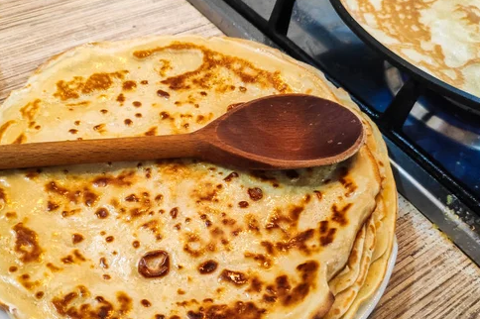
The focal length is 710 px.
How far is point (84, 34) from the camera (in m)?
0.558
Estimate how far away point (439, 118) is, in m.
0.496
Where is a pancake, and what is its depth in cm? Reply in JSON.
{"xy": [159, 219], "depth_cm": 39.5}
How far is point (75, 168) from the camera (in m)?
0.410
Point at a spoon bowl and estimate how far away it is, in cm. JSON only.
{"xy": [285, 132], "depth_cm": 41.7}
